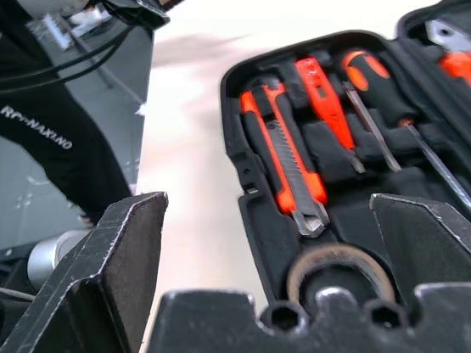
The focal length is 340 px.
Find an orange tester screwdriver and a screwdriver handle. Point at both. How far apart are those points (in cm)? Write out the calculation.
Orange tester screwdriver: at (326, 105), depth ≈ 23.9 cm
Screwdriver handle: at (367, 74), depth ≈ 24.9 cm
Gap across the image ≈ 4.3 cm
Depth gap = 24.9 - 23.9 = 1.0 cm
Total distance = √(gap across the image² + depth gap²) = √(4.3² + 1.0²) = 4.4 cm
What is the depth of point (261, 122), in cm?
24.1
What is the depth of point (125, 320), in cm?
6.5
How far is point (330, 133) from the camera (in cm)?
22.7
